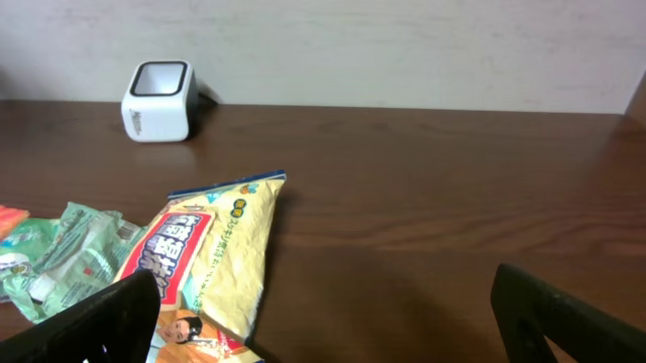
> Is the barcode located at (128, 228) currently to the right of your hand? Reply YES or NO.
NO
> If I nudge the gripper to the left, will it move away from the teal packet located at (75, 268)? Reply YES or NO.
NO
